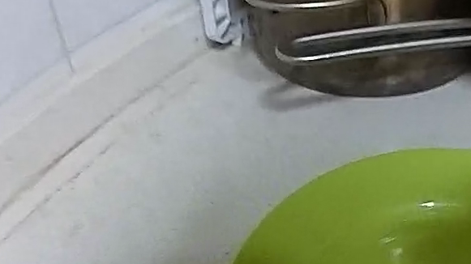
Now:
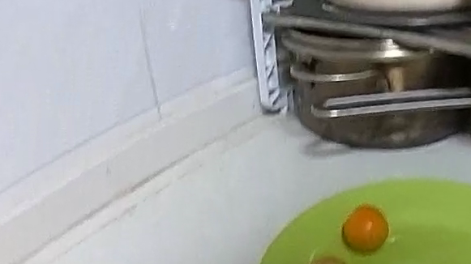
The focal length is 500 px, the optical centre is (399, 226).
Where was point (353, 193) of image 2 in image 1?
[341, 176]
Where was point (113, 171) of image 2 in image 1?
[13, 154]
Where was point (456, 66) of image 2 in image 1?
out of view
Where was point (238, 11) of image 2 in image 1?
out of view
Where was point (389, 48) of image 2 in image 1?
out of view
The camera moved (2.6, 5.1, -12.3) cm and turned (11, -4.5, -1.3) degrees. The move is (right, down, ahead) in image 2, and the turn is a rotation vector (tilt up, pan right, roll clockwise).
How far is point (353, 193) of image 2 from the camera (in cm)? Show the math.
Match in image 1: (341, 176)
Lens distortion: small
Corrected for the turn = (341, 176) rotated by (-11, 4.5, 1.3) degrees = (381, 271)
Parallax in y = 271 - 193 = 78 px
Pixels from centre = 271 - 226 = 45 px
Depth = (focal length * move down - pixels from centre * move ahead) / parallax = (500 * 5.1 - 45 * (-12.3)) / 78 = (2550 - (-553.5)) / 78 = 3103.5 / 78 = 39.8 cm
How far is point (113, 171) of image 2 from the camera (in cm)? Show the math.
Match in image 1: (13, 154)
Lens distortion: too large to triangulate
Depth ≈ 41.7 cm
